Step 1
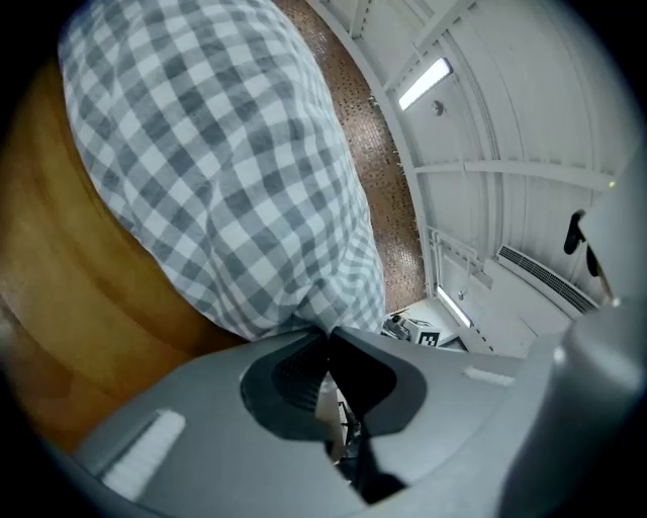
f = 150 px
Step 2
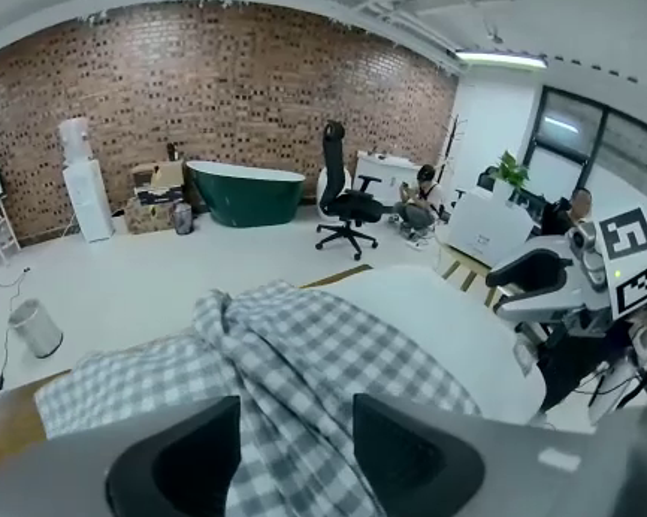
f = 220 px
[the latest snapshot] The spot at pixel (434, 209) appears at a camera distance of 2.86 m.
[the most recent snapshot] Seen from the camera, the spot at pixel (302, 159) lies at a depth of 2.83 m.
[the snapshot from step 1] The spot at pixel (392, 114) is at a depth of 1.86 m.
